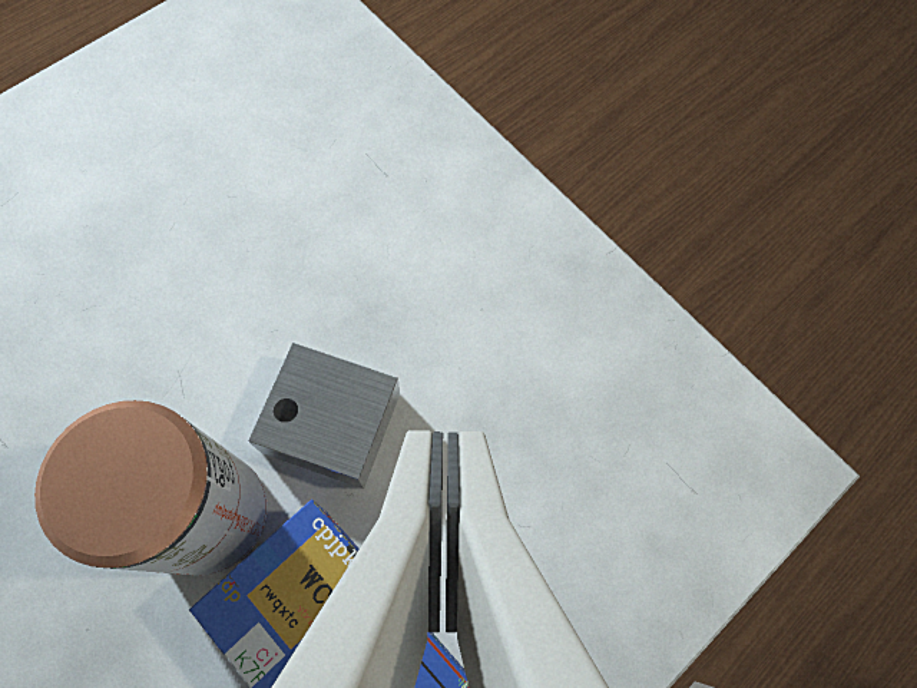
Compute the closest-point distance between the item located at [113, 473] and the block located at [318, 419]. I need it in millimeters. Around 10 millimeters.
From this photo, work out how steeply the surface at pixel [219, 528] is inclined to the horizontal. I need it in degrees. Around 90°.
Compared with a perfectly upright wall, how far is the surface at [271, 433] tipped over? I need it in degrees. Around 90°.
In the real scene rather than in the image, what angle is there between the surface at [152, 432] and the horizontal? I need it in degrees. Around 0°.
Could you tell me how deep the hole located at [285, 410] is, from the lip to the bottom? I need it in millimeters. Around 24 millimeters.
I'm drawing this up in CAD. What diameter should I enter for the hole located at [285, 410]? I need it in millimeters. Around 13 millimeters.
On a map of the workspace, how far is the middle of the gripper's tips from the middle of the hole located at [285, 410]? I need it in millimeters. Around 110 millimeters.
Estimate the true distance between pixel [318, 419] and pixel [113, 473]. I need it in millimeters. Around 118 millimeters.
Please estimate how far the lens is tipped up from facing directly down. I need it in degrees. Around 20°.
